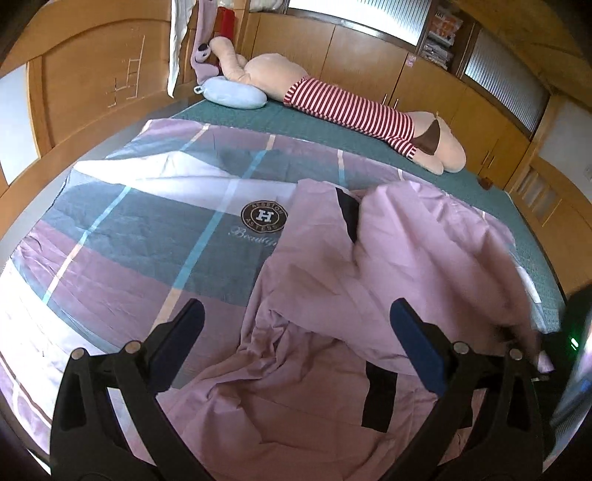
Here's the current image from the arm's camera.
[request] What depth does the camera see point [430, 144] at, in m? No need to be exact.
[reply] around 0.76 m
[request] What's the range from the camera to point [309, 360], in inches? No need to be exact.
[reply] around 8 in
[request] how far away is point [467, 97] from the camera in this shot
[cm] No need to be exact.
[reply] around 81 cm
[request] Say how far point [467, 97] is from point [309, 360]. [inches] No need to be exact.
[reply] around 56 in
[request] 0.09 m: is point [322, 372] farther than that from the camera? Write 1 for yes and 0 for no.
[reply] 1
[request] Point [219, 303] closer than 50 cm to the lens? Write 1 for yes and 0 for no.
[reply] 1
